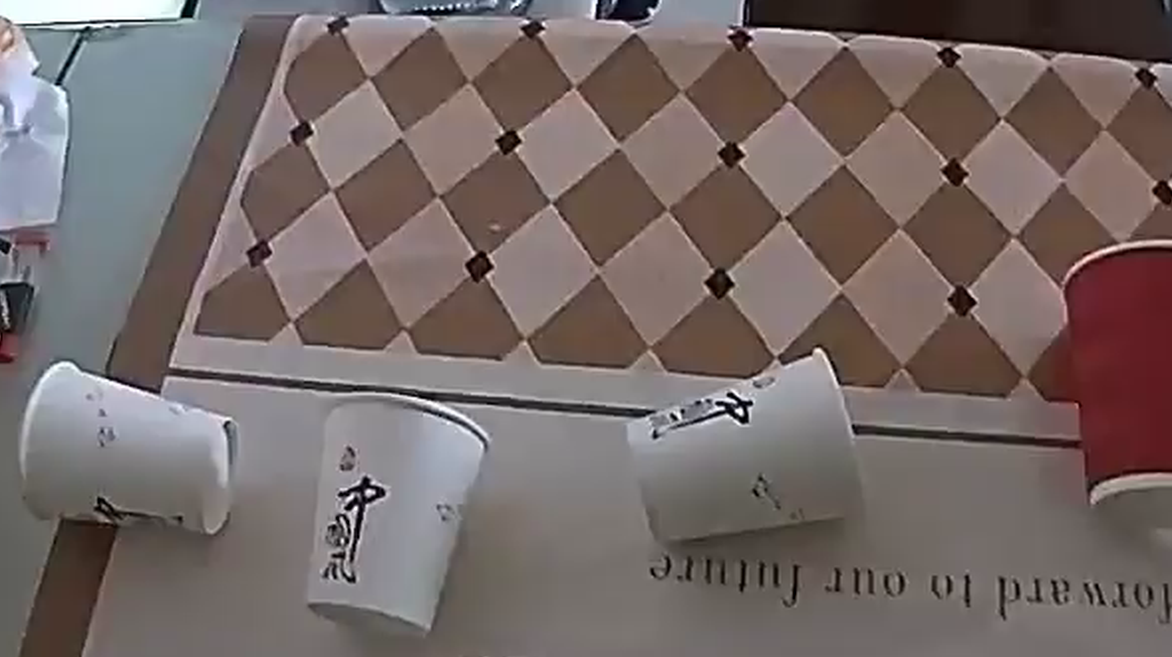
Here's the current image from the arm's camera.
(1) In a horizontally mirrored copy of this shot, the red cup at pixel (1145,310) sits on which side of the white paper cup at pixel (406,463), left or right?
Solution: left
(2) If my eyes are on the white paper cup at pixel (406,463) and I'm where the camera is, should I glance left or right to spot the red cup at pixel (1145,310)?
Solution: right
